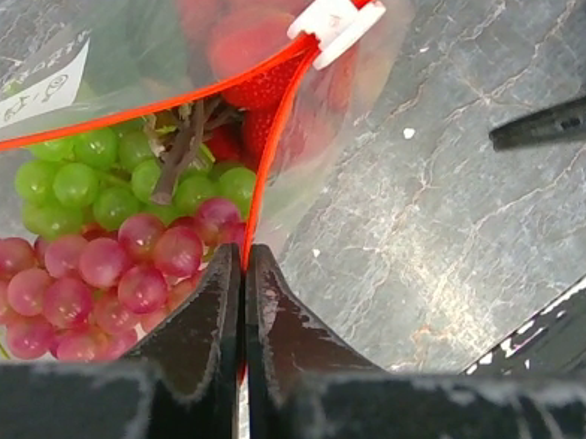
Prompt: dist point 117,253 to point 435,332? (in meters)
Response: My estimate is 0.252 m.

Prompt: Range to point 117,253? (in meters)
Response: The depth is 0.208 m.

Prompt: What's the distance from my viewpoint to point 435,332? (in meters)
Response: I'd say 0.396 m.

Prompt: What's the distance to point 414,111 from the camera position? (in meters)
Response: It's about 0.380 m away.

Prompt: How far is point 435,8 from me, looking through this camera? (in meters)
Response: It's 0.376 m away.

Prompt: how far away is point 550,193 from the camera in this shot
(in meters)
Response: The depth is 0.399 m.

Prompt: camera to point 148,147 distance pls
(in meters)
Response: It's roughly 0.229 m from the lens.

